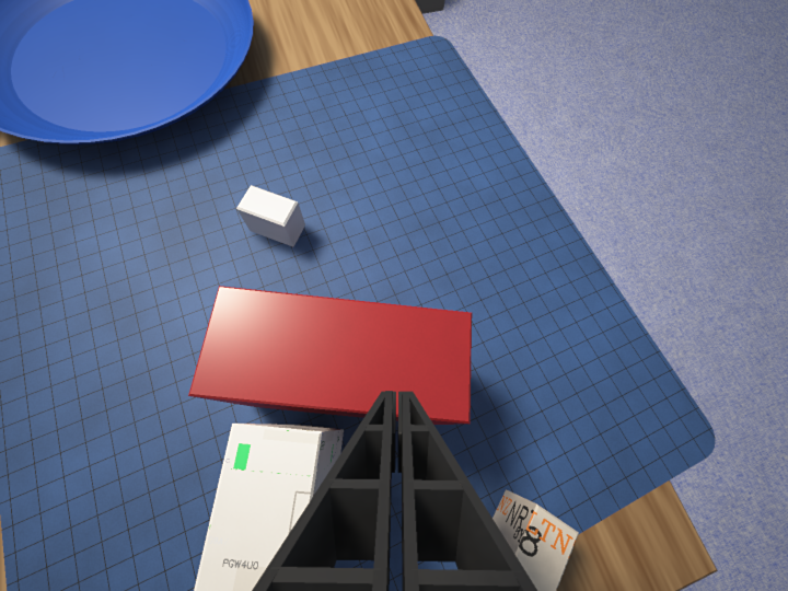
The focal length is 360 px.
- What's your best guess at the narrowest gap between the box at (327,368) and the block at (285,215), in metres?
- Approx. 0.057 m
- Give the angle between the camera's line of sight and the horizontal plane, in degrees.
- Approx. 70 deg
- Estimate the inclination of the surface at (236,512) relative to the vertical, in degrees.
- Approx. 90 deg
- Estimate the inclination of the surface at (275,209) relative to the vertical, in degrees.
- Approx. 90 deg
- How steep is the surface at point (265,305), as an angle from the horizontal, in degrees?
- Approx. 0 deg
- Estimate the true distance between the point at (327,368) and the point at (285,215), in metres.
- Approx. 0.114 m
